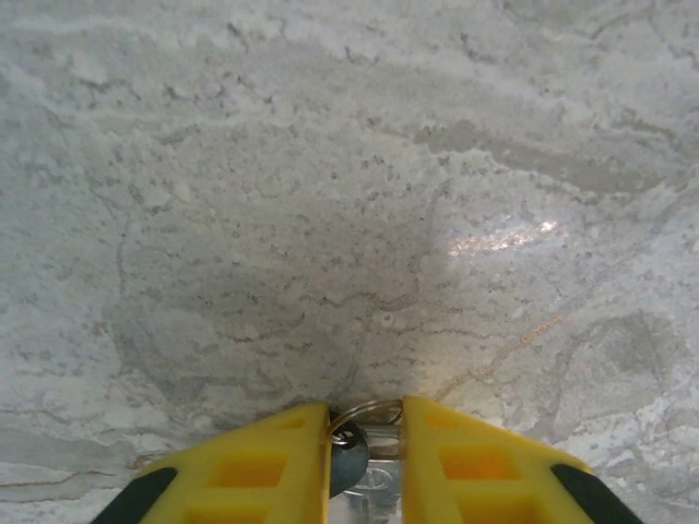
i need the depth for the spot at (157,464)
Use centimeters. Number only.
6.6
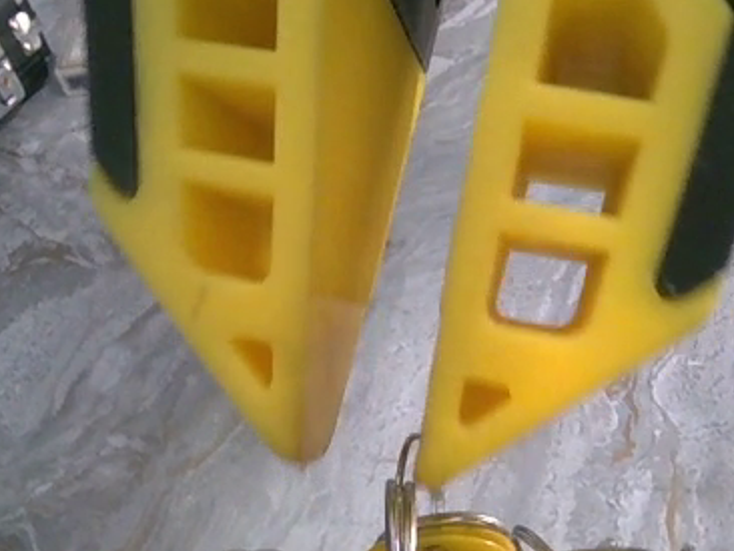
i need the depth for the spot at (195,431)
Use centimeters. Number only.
29.8
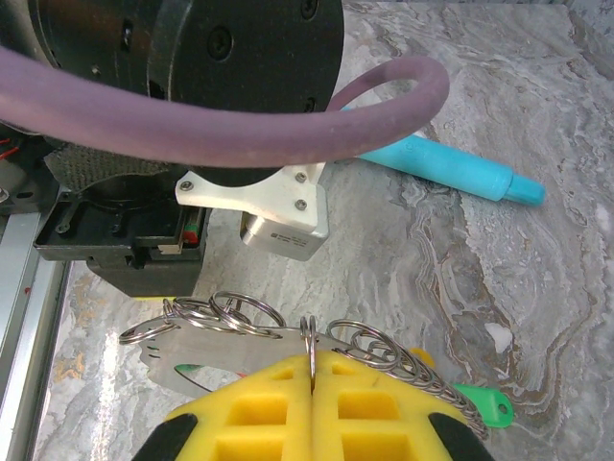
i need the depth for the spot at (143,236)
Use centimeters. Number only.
15.7
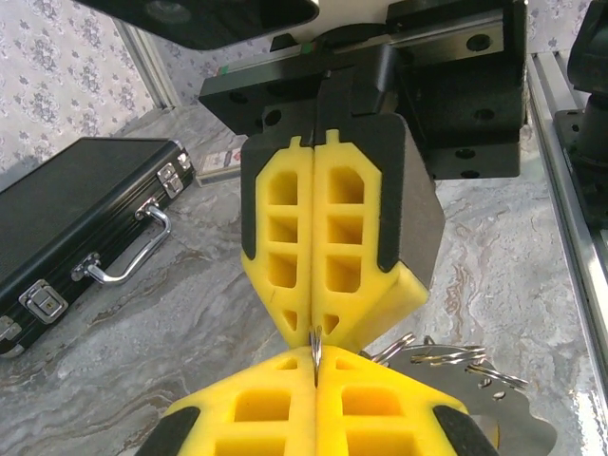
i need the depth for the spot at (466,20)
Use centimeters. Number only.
9.5
